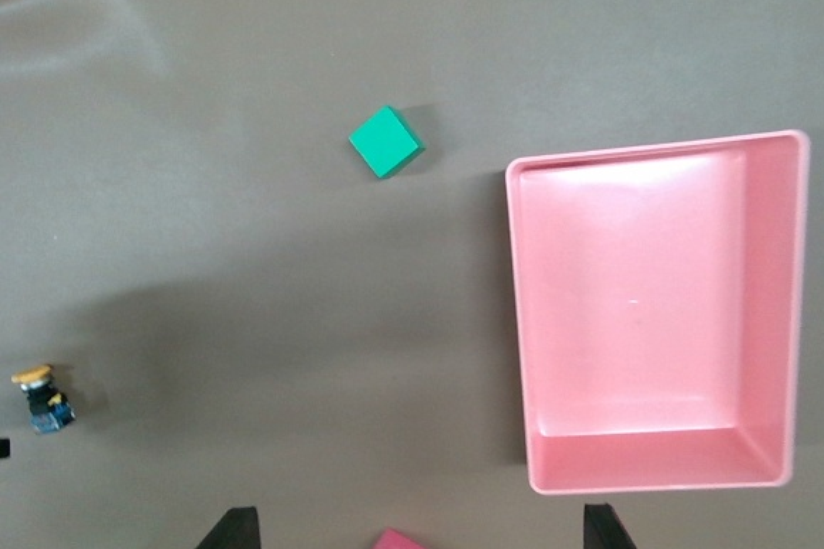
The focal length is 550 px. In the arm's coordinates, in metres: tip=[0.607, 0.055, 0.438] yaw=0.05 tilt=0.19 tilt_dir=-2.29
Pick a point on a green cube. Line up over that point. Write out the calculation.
Green cube: at (384, 140)
Spot straight below the gripper: (499, 265)
Error right in the image ≈ -0.105 m
Error up in the image ≈ 0.127 m
Image right, in the arm's axes = (cos(yaw), sin(yaw)) = (cos(0.05), sin(0.05)) = (0.999, 0.050)
Image up, in the arm's axes = (-sin(yaw), cos(yaw)) = (-0.050, 0.999)
Move = error right × image right + error up × image up = -0.105 × (0.999, 0.050) + 0.127 × (-0.050, 0.999) = (-0.111, 0.122) m
New position = tip + move = (0.607, 0.055) + (-0.111, 0.122) = (0.496, 0.177) m
Length of the move = √((-0.111)² + 0.122²) = 0.165 m
Lined up to begin with (within 0.02 m)? 0.165 ≥ 0.02, so no
